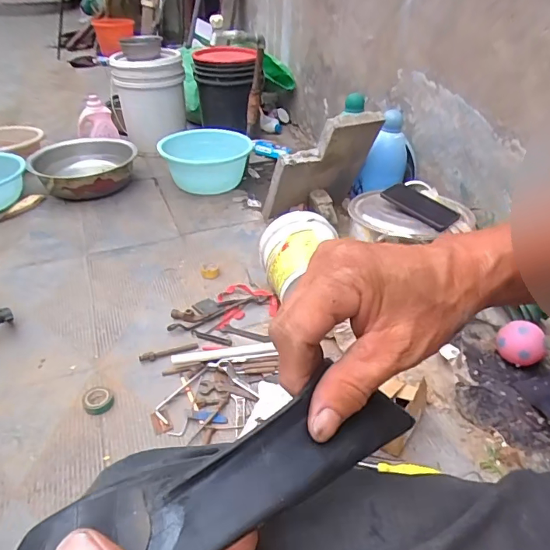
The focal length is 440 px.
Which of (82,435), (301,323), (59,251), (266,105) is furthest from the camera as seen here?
(266,105)

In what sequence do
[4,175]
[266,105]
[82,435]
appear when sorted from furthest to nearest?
[266,105] → [4,175] → [82,435]

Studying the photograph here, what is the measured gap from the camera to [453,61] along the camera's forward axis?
114.5 cm

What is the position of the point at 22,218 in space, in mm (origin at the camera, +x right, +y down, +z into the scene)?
(-797, -177, 1381)

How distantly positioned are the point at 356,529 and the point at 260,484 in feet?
0.24

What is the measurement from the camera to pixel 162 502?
17.4 cm

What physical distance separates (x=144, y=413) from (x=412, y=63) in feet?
3.97

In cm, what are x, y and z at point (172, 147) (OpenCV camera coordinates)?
(-35.1, -43.5, 150.6)

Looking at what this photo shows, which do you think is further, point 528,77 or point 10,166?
point 10,166

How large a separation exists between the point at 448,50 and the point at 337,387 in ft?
3.97

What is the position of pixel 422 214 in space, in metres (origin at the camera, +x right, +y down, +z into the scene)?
(0.319, -0.131, 0.962)

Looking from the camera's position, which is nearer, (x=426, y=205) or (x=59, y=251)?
(x=426, y=205)

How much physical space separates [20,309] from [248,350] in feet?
1.86

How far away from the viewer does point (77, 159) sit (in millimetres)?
1561

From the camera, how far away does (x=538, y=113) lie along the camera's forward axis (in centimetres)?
103.2

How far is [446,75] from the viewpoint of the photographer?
1173 millimetres

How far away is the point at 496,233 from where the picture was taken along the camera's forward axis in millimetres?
255

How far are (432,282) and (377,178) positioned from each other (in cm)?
132.4

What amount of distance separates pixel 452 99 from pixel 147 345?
1.06 metres

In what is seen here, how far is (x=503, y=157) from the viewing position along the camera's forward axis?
112.7 cm

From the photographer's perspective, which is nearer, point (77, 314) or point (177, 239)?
point (77, 314)

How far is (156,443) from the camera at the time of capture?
2.593 feet

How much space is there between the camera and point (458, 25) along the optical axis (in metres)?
1.11
